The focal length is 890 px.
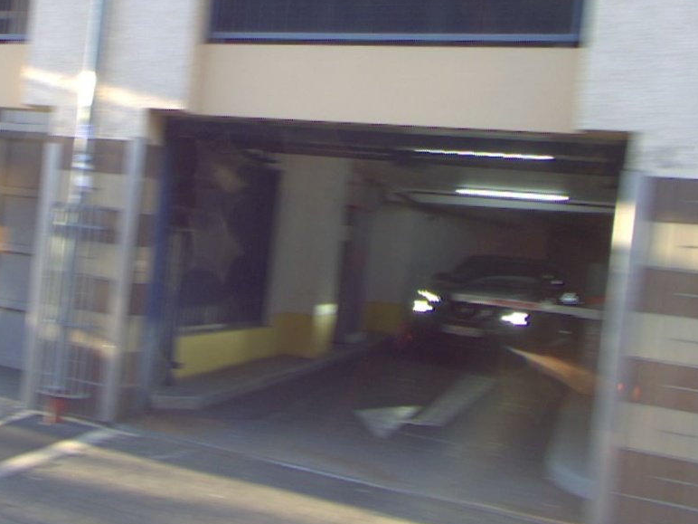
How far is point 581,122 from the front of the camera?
5730 mm

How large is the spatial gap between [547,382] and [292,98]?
753 cm

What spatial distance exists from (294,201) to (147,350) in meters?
4.42

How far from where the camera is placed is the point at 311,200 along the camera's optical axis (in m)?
11.1

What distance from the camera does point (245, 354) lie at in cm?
982

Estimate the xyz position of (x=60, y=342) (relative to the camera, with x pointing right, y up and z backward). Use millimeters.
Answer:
(-2098, -573, -6273)

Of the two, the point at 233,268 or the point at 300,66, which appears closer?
the point at 300,66

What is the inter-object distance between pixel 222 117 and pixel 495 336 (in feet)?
24.3

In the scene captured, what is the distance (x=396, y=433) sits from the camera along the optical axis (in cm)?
791

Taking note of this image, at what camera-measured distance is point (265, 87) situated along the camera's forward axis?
250 inches

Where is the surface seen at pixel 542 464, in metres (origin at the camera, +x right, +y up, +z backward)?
(1.47, -1.52, -7.48)

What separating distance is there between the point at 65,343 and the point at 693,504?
4078 millimetres

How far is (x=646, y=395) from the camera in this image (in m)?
5.56

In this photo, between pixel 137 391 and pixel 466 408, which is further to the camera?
pixel 466 408

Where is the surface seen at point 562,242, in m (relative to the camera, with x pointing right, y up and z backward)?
(6.12, 0.55, -28.48)

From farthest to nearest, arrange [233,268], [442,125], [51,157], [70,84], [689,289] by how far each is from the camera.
[233,268] > [51,157] > [70,84] > [442,125] > [689,289]

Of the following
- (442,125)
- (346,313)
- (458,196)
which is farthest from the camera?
(458,196)

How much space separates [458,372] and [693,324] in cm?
723

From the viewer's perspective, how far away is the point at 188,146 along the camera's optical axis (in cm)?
793

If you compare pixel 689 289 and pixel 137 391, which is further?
pixel 137 391

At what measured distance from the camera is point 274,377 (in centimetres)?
923

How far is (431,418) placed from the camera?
8.82 metres

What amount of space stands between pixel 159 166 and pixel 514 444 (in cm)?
390
